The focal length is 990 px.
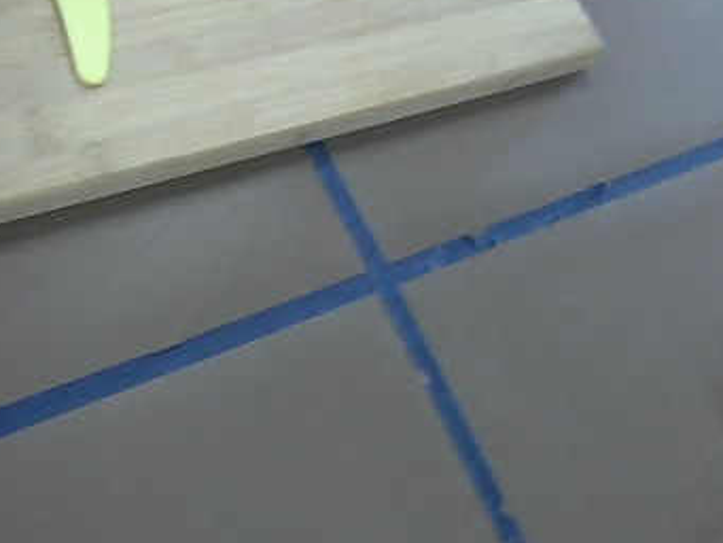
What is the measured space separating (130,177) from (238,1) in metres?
0.099

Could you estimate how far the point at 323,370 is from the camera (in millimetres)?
383

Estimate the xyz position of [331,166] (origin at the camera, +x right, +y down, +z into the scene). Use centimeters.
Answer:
(-1.3, -4.5, 42.4)

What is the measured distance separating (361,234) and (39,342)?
13.9 cm

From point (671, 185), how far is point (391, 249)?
165mm

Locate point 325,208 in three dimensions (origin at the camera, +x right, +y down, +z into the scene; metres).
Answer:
(-0.015, -0.026, 0.414)

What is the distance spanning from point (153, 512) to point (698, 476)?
23.5 cm

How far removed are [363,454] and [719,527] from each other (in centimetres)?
16.3

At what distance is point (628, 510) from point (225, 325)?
7.16 inches

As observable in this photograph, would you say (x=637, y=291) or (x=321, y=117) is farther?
(x=637, y=291)

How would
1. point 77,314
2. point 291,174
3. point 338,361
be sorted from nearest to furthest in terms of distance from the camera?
point 77,314 < point 338,361 < point 291,174

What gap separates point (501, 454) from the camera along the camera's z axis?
39.6 centimetres

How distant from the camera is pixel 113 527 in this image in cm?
33.1

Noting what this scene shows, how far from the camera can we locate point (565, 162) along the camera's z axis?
0.476 metres

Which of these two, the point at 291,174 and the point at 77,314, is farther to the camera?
the point at 291,174

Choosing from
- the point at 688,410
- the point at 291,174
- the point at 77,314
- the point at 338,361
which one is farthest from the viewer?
the point at 688,410

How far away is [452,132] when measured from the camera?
457 millimetres

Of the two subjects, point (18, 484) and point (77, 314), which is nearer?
point (18, 484)

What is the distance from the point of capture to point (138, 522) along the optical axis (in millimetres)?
335

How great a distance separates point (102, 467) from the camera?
33.7 centimetres

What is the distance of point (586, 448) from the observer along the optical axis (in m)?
0.413

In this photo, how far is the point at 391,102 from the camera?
42.9cm

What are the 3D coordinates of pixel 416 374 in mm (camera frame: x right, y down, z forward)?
(22, 41, 397)
